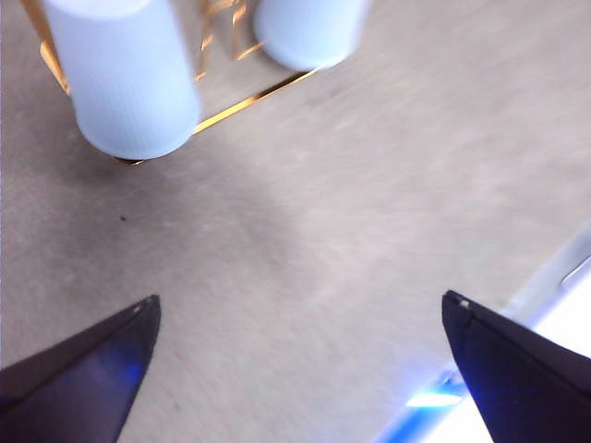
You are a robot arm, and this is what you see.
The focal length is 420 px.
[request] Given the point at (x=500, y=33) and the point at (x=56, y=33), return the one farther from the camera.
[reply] Checking the point at (x=500, y=33) against the point at (x=56, y=33), the farther from the camera turns out to be the point at (x=500, y=33).
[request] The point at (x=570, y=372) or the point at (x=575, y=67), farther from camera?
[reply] Of the point at (x=570, y=372) and the point at (x=575, y=67), the one with the larger depth is the point at (x=575, y=67).
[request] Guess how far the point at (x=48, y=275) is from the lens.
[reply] The estimated depth of the point at (x=48, y=275) from the camera is 0.303 m.
